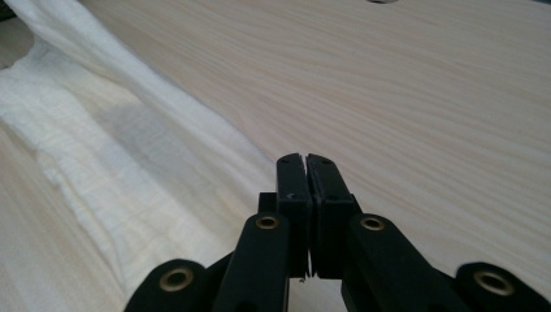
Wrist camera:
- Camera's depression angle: 52°
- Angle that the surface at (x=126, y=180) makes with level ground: 1°
